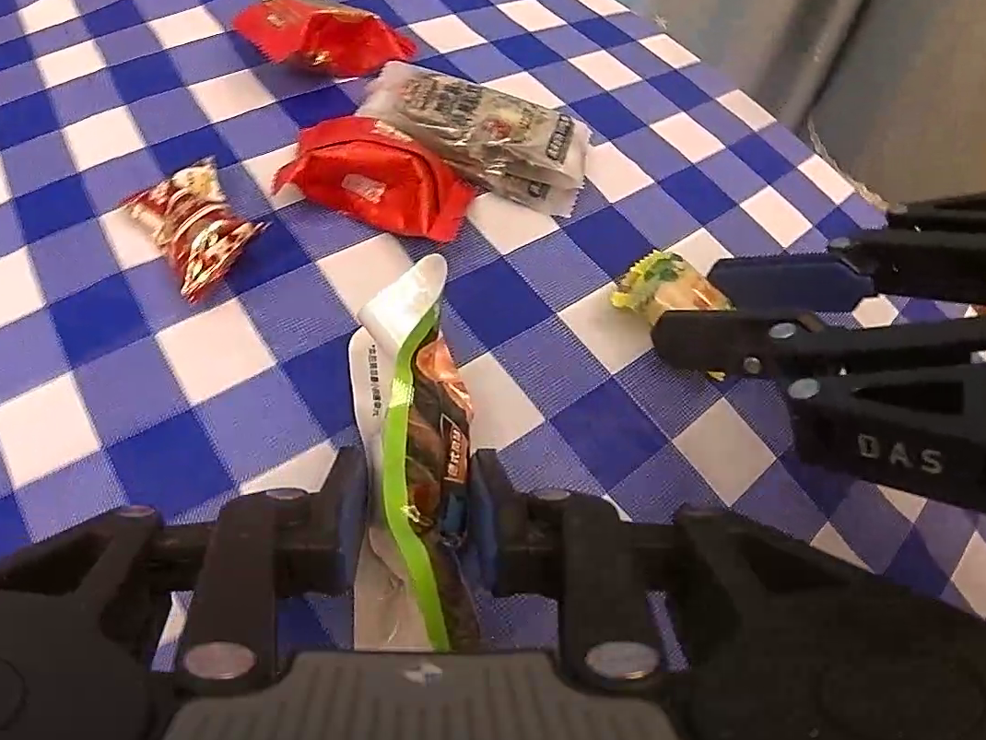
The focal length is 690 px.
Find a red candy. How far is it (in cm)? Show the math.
Position in the image: (365, 169)
Opposite edges: (298, 147), (467, 205)
Size in the image = √((467 − 298)² + (205 − 147)²) = 179 px
Physical size ≈ 6.0 cm
Distance = focal length × physical size ÷ size in the image = 690 × 6.0 ÷ 179 = 23.1 cm
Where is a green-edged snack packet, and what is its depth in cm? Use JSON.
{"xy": [411, 402], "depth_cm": 15.1}
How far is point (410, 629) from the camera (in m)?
0.13
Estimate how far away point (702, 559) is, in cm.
8.0
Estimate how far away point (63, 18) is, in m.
0.28
